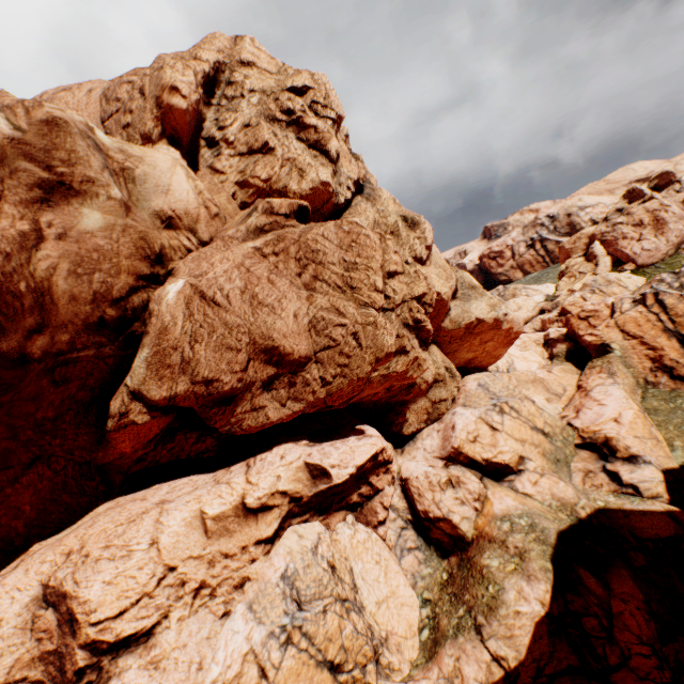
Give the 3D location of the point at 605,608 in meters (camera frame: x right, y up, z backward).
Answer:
(9.27, -9.39, -12.04)

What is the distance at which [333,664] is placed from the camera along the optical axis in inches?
461

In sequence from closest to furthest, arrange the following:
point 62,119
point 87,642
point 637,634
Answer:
1. point 87,642
2. point 62,119
3. point 637,634

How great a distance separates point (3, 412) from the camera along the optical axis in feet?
30.8

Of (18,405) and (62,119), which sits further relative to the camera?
(62,119)

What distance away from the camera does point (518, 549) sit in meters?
14.1

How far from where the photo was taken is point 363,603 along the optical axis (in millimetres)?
14203

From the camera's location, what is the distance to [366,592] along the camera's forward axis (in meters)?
14.5

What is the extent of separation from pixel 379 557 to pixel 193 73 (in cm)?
2559

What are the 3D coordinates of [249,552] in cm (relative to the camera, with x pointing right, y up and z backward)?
(-329, -746, -1216)

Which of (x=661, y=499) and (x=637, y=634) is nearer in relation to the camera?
(x=637, y=634)

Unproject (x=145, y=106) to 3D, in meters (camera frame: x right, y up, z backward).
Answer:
(-9.18, 11.02, -16.00)

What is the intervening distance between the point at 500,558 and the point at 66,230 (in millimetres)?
19945

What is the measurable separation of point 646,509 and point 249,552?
16525mm

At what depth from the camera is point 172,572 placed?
10508 mm

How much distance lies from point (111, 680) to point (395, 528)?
12711 millimetres

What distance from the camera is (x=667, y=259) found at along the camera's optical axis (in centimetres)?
3225

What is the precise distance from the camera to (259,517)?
40.8 ft

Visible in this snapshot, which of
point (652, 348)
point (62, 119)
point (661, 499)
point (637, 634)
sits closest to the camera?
point (62, 119)

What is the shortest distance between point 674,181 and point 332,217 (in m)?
38.8

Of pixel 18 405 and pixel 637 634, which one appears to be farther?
pixel 637 634

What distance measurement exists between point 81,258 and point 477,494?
18.8 meters

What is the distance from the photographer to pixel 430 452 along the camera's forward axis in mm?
19672
